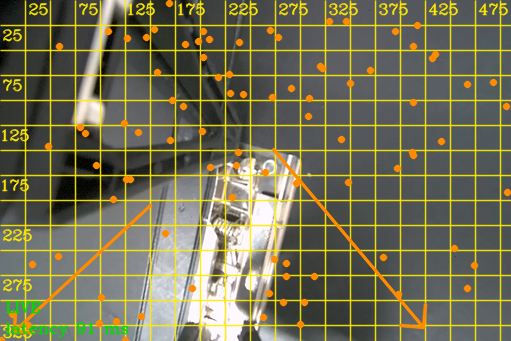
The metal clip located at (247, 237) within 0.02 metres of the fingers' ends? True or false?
false

